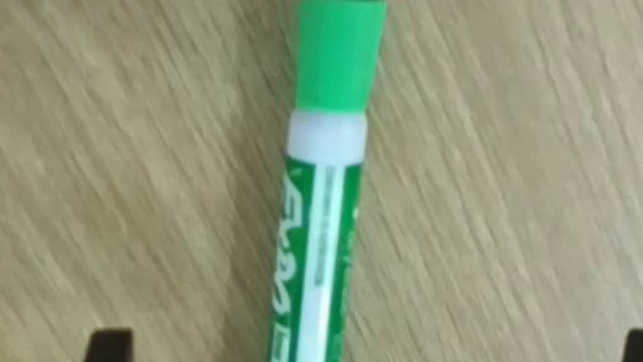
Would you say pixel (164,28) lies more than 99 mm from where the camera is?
Yes.
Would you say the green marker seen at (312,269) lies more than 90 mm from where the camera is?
Yes.
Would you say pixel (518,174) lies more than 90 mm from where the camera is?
Yes.
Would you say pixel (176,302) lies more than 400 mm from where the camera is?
No.
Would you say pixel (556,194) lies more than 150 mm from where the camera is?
Yes.
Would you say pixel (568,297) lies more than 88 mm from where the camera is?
Yes.
